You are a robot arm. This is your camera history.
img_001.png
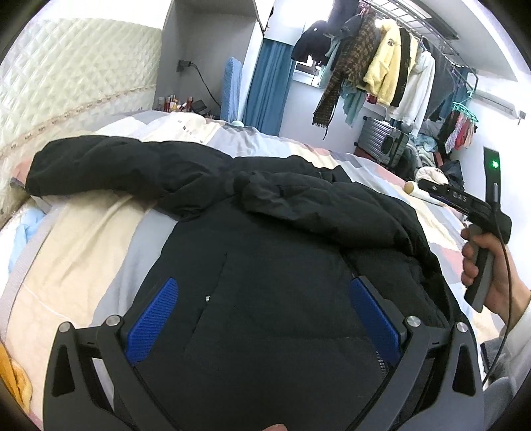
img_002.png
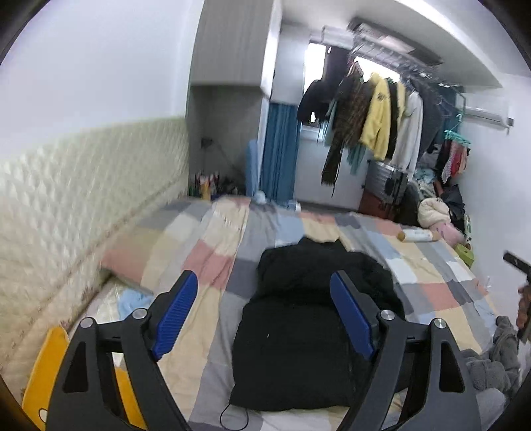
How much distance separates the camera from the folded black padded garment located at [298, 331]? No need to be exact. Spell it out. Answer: Nineteen inches.
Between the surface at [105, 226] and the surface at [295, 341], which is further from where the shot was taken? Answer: The surface at [105, 226].
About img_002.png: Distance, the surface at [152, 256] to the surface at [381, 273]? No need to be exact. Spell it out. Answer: Thirty-one inches.
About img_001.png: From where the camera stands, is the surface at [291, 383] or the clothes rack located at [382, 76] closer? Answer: The surface at [291, 383].
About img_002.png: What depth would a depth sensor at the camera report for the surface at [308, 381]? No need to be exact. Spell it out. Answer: Thirteen inches.
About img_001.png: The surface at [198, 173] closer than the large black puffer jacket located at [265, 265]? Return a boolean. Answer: False
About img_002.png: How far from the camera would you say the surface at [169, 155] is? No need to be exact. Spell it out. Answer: Thirty-seven inches.
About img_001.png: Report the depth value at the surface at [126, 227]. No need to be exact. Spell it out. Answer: Eleven inches.
